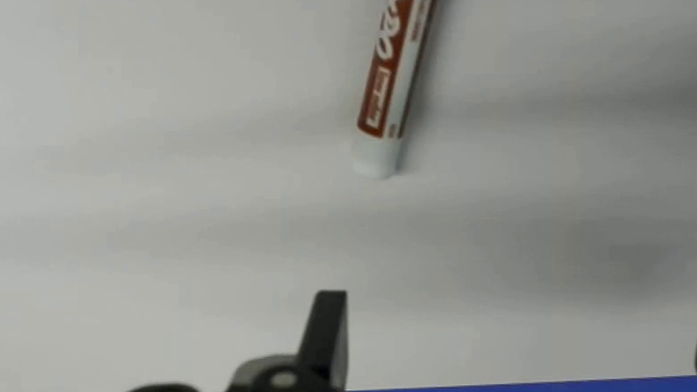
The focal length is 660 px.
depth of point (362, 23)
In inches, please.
Around 9.5 in.
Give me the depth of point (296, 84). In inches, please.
It's roughly 10.0 in from the lens.
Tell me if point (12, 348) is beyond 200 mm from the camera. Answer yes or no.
yes
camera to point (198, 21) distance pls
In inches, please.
Roughly 9.7 in from the viewpoint.
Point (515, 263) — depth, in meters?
About 0.279 m from the camera.
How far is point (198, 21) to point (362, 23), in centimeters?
Straight line: 5.9 cm.
